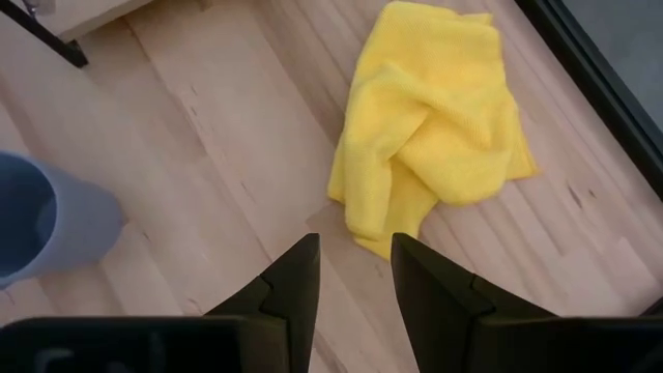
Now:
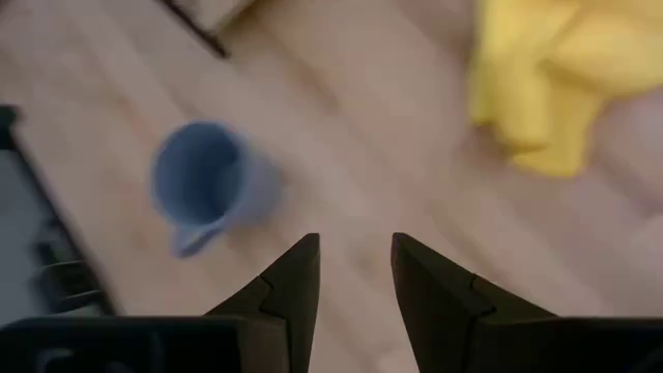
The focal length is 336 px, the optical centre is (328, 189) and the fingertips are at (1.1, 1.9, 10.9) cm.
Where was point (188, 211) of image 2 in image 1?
out of view
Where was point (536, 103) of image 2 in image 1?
[376, 198]
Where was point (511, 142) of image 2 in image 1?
[352, 229]
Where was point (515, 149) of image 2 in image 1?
[356, 234]
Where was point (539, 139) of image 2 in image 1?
[373, 233]
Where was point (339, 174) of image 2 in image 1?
[190, 223]
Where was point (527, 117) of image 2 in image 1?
[368, 209]
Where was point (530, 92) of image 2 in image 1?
[375, 187]
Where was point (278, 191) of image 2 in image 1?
[116, 229]
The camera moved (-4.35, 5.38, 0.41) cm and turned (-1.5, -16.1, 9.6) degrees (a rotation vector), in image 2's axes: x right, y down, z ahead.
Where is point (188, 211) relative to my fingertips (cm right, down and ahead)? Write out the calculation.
Same point in image 1: out of view, so can't triangulate
Depth by eye ~ 28.4 cm
Right of the camera ~ -12.0 cm
Down from the camera ~ 1.9 cm
From the fingertips = (right, down, depth) - fingertips = (-12.0, 1.9, 28.4) - (1.1, 1.9, 10.9) = (-13.1, 0.0, 17.5) cm
Between the fingers? no
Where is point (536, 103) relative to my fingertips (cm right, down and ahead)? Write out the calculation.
Same point in image 1: (376, 198)
Lens distortion: small
Corrected for the turn = (376, 198) rotated by (1.5, 16.1, -9.6) degrees = (479, 172)
Shift in y = 172 - 103 = 69 px
Pixels from centre = 172 - 189 = -17 px
Depth = (focal length * move down - pixels from centre * move ahead) / shift = (336 * 5.38 - (-17) * 0.41) / 69 = (1807.68 - (-6.97)) / 69 = 1814.65 / 69 = 26.3 cm
Right of the camera ~ 16.4 cm
Down from the camera ~ -6.9 cm
From the fingertips = (right, down, depth) - fingertips = (16.4, -6.9, 26.3) - (1.1, 1.9, 10.9) = (15.3, -8.8, 15.4) cm
Between the fingers? no
